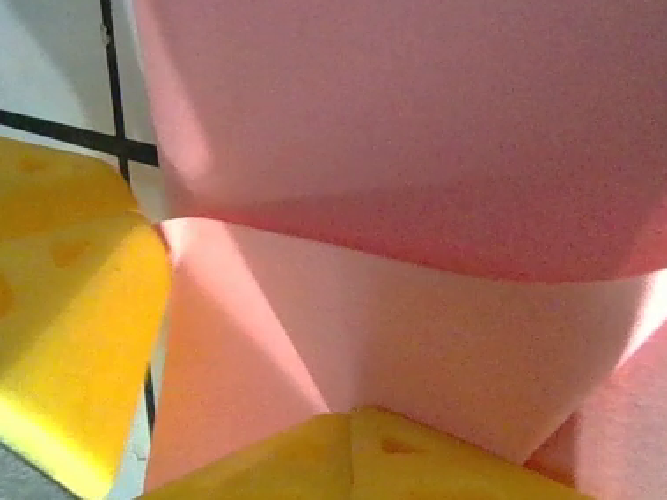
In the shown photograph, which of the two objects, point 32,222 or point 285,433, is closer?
point 285,433

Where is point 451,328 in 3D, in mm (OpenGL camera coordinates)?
(13, -9, -78)

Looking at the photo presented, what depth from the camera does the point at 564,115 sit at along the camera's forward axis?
6.2cm

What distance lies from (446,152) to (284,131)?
0.026 meters

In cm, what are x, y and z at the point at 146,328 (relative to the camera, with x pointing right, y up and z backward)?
(-2.8, -1.2, -10.6)

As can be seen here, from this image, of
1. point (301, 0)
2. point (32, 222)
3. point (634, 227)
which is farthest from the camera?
point (32, 222)

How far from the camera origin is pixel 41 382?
3.40 inches

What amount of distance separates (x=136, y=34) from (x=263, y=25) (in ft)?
0.121

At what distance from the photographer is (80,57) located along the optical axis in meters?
0.132

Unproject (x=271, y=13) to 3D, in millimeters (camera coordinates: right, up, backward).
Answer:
(-8, 30, -87)

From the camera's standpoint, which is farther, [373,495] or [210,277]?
[210,277]

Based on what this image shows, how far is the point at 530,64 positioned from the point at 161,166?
2.82 inches

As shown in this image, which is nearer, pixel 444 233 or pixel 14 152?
pixel 444 233

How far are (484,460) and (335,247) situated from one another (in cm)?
3.0

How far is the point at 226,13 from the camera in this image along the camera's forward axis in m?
0.093

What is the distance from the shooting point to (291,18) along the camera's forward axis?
0.276 ft

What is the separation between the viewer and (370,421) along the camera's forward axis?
3.41 inches

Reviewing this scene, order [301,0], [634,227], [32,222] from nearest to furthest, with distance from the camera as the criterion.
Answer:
[634,227] → [301,0] → [32,222]

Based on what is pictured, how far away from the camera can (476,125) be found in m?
0.069

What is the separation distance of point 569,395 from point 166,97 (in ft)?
0.247

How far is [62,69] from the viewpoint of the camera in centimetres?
14.0

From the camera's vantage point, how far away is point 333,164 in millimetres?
86
